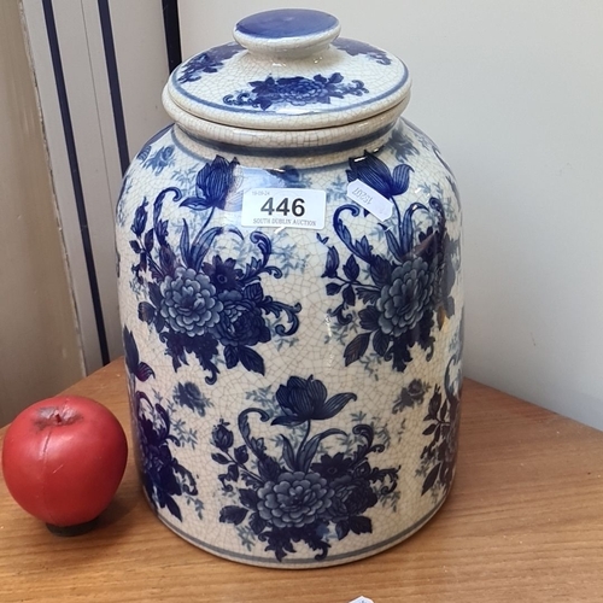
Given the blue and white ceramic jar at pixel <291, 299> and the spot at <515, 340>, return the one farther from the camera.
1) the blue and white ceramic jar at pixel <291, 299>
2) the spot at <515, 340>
2
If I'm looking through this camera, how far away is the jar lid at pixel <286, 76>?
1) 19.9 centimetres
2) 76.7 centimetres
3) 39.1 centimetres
2
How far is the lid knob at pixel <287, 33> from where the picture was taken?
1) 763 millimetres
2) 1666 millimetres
1
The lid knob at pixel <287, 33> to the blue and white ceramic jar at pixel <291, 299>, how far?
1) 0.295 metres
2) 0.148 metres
2
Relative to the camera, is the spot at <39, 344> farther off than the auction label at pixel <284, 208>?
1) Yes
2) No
1
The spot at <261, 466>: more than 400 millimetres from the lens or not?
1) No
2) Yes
2
